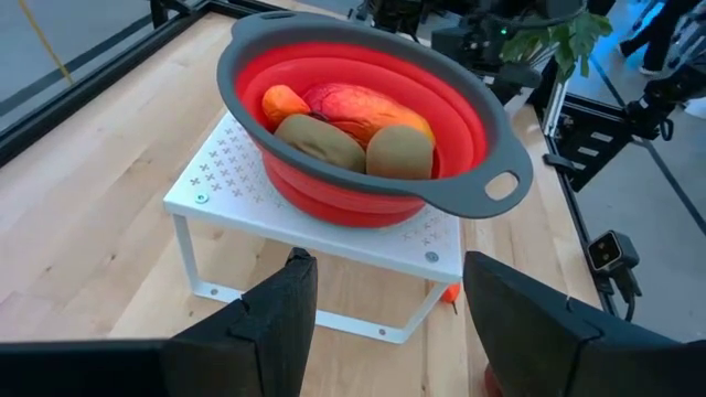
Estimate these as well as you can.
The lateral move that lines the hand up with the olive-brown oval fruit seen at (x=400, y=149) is 2 cm right.
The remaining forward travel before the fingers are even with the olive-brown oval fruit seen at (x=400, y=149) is 14 cm.
